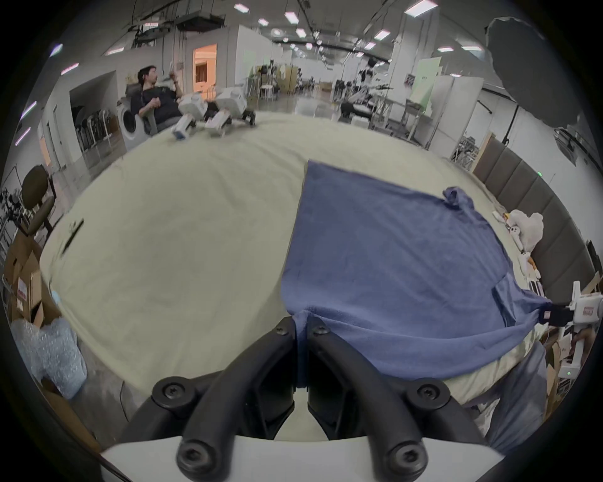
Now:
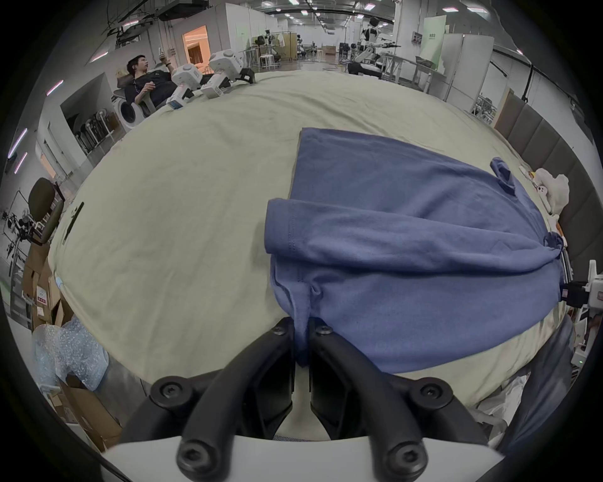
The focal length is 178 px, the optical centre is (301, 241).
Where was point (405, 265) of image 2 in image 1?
[364, 324]
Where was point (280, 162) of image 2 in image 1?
[276, 233]
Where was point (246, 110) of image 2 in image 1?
[246, 164]
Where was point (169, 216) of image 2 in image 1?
[182, 269]
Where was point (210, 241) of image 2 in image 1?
[222, 298]
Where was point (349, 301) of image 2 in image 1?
hidden
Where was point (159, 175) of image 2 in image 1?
[167, 222]
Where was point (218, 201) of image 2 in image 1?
[226, 264]
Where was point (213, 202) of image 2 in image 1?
[221, 264]
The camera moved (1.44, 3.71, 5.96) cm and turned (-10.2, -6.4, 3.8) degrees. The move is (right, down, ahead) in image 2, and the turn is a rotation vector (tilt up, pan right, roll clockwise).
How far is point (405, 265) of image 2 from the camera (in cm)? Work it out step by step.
In image 1: (364, 324)
Lens distortion: too large to triangulate
Estimated depth ≈ 12.4 cm
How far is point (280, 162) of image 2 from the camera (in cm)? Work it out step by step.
In image 1: (276, 233)
Lens distortion: too large to triangulate
Estimated depth ≈ 19.6 cm
